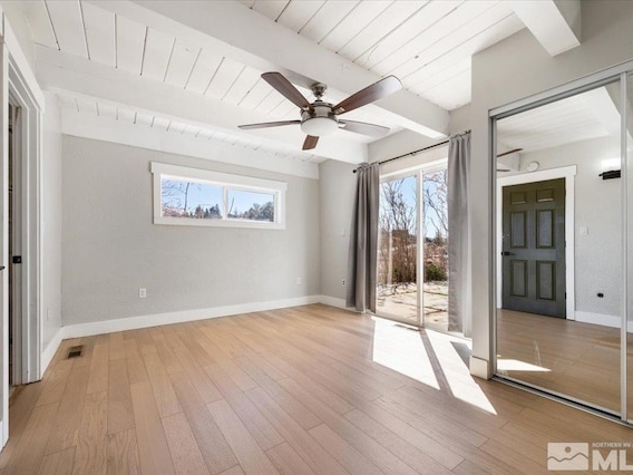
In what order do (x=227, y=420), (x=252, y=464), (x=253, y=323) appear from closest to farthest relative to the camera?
(x=252, y=464)
(x=227, y=420)
(x=253, y=323)

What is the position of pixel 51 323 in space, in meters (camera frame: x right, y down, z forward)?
(-2.58, 0.84, 2.63)

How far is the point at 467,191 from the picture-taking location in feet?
10.4

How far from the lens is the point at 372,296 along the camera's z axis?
4.30 metres

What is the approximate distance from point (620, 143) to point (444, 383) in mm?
2025

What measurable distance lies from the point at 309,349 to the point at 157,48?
3.00 metres

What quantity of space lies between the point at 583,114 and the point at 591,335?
1612 mm

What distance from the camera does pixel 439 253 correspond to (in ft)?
11.9

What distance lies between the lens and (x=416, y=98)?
9.86 ft

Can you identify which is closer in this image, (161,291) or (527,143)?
(527,143)

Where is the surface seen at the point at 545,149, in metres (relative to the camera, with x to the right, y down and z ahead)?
(1.81, -0.69, 2.29)

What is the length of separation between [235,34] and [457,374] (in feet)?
10.1

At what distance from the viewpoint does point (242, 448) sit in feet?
4.85

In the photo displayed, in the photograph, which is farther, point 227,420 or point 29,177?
point 29,177

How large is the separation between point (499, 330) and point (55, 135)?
184 inches

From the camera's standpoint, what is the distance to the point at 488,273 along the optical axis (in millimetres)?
2358

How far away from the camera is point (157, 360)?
2566 mm

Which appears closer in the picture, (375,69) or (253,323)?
(375,69)

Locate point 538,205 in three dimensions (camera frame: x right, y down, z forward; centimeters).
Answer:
(181, -26, 235)

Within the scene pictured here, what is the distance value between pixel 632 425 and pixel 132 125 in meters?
5.26

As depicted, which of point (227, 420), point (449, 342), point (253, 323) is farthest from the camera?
point (253, 323)

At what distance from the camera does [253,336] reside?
3.31 meters

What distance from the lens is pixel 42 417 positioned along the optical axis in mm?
1687
